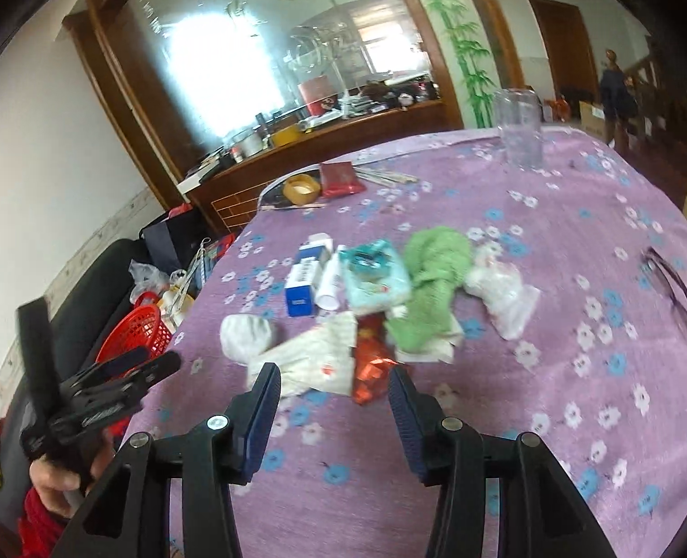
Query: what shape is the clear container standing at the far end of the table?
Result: cylindrical
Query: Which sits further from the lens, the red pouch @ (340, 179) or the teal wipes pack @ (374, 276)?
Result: red pouch
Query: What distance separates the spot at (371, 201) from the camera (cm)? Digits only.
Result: 47.7
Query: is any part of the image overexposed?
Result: yes, the bright glare in the mirror at upper left
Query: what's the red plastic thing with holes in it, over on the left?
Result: a plastic basket
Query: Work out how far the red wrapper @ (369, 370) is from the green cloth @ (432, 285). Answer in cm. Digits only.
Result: 8.3
